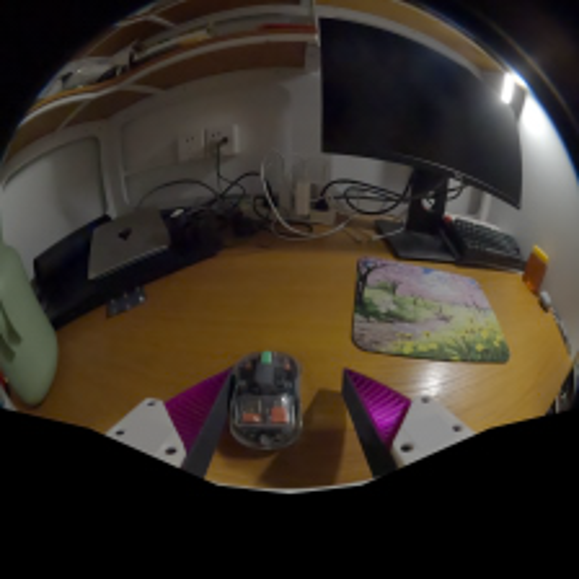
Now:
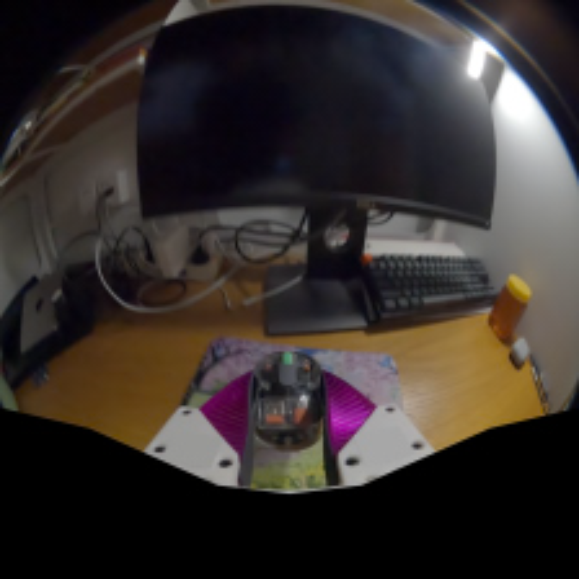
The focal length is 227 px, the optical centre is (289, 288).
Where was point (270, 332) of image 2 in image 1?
[399, 255]
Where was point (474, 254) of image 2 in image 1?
[509, 233]
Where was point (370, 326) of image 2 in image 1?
[457, 262]
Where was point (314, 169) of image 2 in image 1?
[435, 150]
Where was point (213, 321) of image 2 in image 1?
[351, 248]
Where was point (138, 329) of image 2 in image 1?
[280, 251]
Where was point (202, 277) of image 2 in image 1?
[325, 222]
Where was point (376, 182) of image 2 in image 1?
[463, 165]
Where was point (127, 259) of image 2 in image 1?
[241, 203]
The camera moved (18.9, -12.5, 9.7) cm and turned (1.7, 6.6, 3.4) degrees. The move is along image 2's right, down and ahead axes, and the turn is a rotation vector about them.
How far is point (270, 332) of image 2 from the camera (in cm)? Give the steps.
In image 1: (399, 255)
Lens distortion: too large to triangulate
Depth ~ 32.2 cm
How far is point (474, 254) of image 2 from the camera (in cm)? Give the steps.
In image 1: (509, 233)
Lens distortion: too large to triangulate
Depth ~ 43.5 cm
